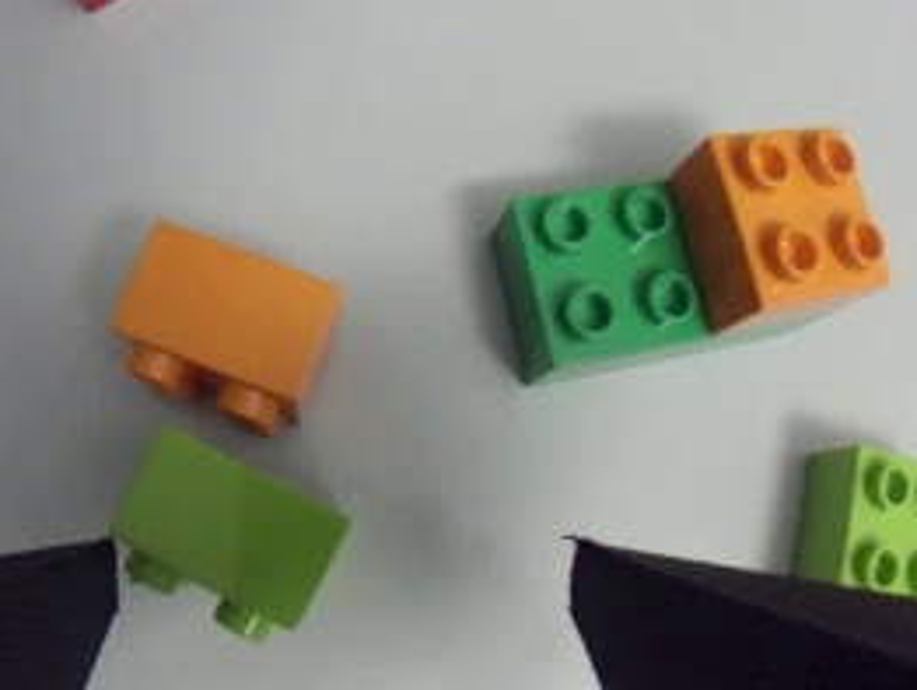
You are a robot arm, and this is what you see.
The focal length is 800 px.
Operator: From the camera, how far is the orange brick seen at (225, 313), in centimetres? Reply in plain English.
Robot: The orange brick seen at (225, 313) is at a depth of 11.9 cm.
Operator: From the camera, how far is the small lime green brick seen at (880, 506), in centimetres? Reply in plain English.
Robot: The small lime green brick seen at (880, 506) is at a depth of 12.9 cm.
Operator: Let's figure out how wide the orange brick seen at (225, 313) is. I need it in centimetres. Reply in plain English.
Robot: The span of the orange brick seen at (225, 313) from edge to edge is 3.2 cm.
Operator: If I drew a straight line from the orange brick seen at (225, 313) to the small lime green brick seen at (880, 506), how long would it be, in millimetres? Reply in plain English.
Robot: The real-world distance between the orange brick seen at (225, 313) and the small lime green brick seen at (880, 506) is approximately 127 mm.
